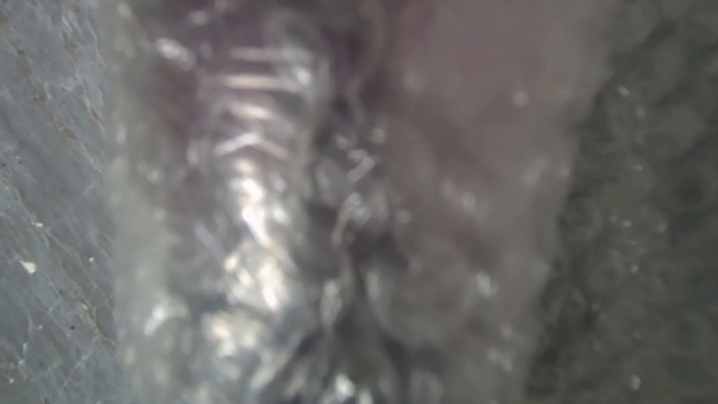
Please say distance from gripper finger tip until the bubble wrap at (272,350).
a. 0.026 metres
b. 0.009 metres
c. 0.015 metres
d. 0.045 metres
a.

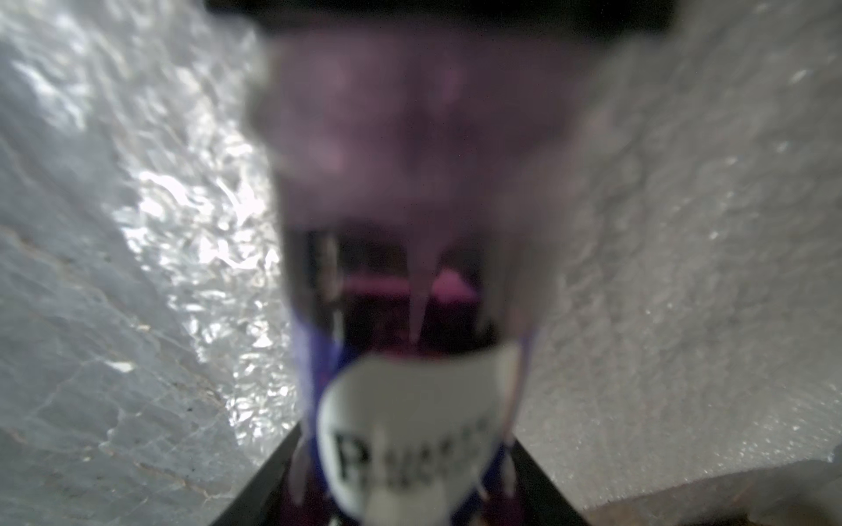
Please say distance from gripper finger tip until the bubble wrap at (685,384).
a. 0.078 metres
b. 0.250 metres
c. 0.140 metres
c.

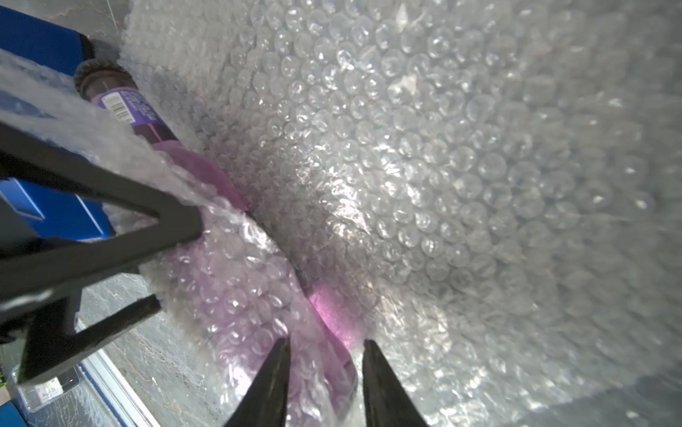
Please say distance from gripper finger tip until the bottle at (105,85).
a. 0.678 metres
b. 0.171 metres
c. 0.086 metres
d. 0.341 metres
b.

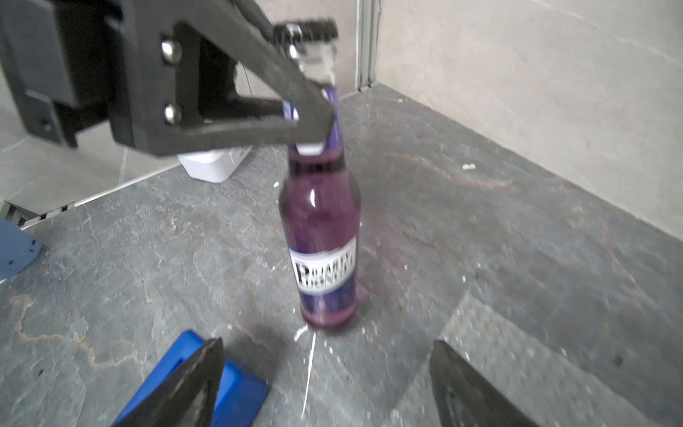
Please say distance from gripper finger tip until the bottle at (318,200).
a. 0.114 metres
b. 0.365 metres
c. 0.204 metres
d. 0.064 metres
d.

